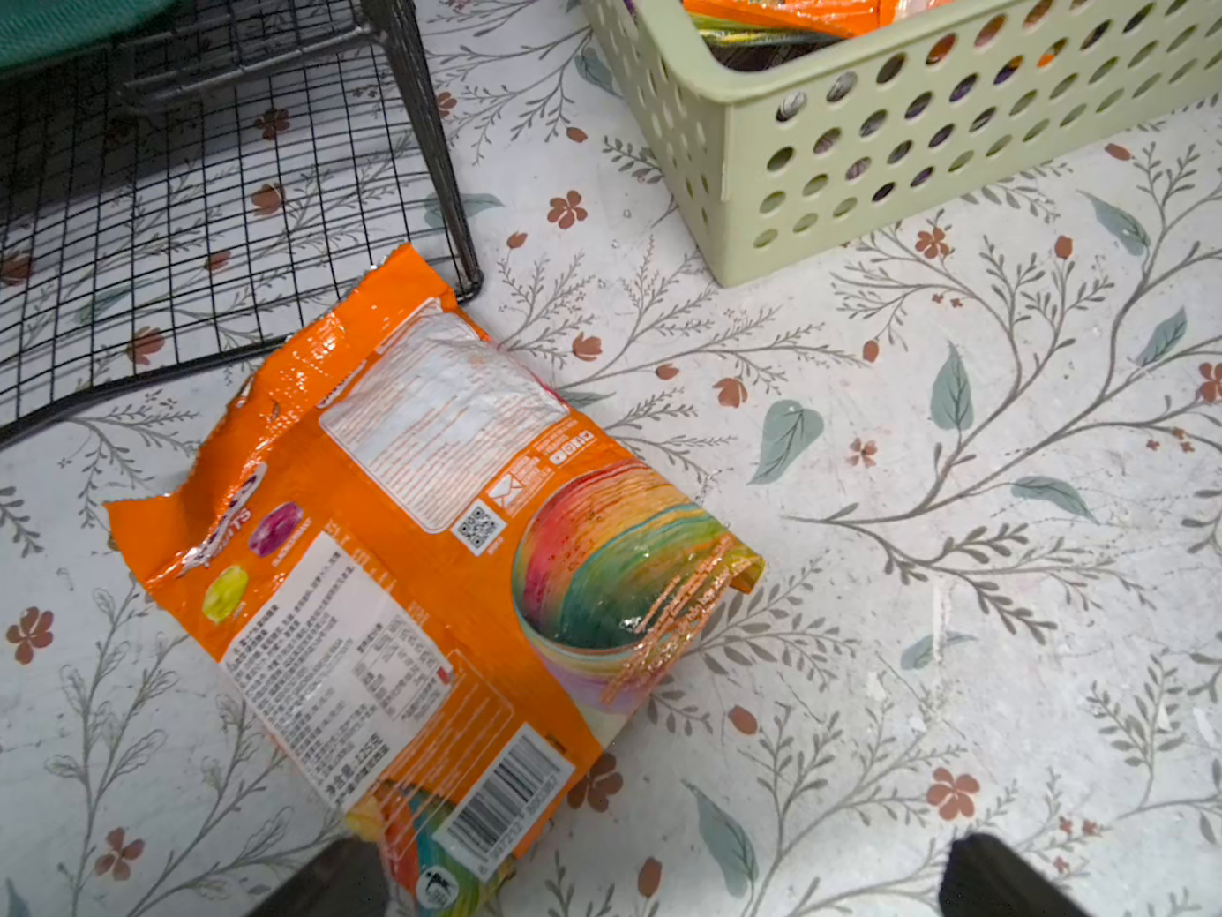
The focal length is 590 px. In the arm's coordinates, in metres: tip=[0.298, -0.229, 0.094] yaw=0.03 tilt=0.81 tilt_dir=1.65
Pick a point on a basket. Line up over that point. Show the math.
Basket: at (805, 152)
Going straight down, the gripper lands at: (668, 813)
Error right in the image ≈ 0.043 m
Error up in the image ≈ 0.170 m
Image right, in the arm's axes = (cos(yaw), sin(yaw)) = (cos(0.03), sin(0.03)) = (1.000, 0.030)
Image up, in the arm's axes = (-sin(yaw), cos(yaw)) = (-0.030, 1.000)
Move = error right × image right + error up × image up = 0.043 × (1.000, 0.030) + 0.170 × (-0.030, 1.000) = (0.038, 0.171) m
Goal = tip + move = (0.298, -0.229) + (0.038, 0.171) = (0.336, -0.058) m
Length of the move = √(0.038² + 0.171²) = 0.175 m
Already lined up (within 0.02 m)? 0.175 ≥ 0.02, so no
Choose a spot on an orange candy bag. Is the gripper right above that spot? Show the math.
Orange candy bag: at (440, 579)
Going straight down, the gripper lands at: (668, 813)
Error right in the image ≈ -0.063 m
Error up in the image ≈ 0.059 m
Image right, in the arm's axes = (cos(yaw), sin(yaw)) = (cos(0.03), sin(0.03)) = (1.000, 0.030)
Image up, in the arm's axes = (-sin(yaw), cos(yaw)) = (-0.030, 1.000)
Move = error right × image right + error up × image up = -0.063 × (1.000, 0.030) + 0.059 × (-0.030, 1.000) = (-0.065, 0.057) m
Goal = tip + move = (0.298, -0.229) + (-0.065, 0.057) = (0.233, -0.172) m
Length of the move = √((-0.065)² + 0.057²) = 0.086 m
Lined up (within 0.02 m)? 0.086 ≥ 0.02, so no
